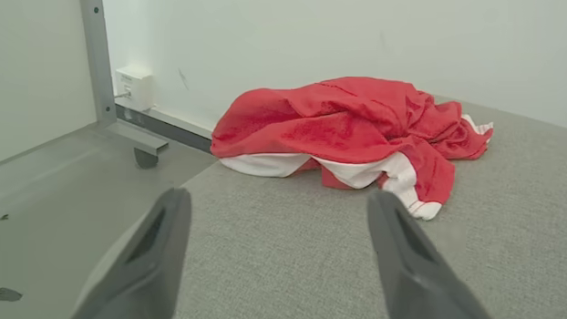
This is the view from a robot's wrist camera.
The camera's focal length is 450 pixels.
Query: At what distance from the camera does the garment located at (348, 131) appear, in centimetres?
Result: approximately 37.5 centimetres
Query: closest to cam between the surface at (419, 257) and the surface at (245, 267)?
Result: the surface at (419, 257)
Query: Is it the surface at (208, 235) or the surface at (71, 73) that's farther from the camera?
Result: the surface at (71, 73)
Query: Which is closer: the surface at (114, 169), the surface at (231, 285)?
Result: the surface at (231, 285)
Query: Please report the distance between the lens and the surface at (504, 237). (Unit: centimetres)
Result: approximately 31.1 centimetres
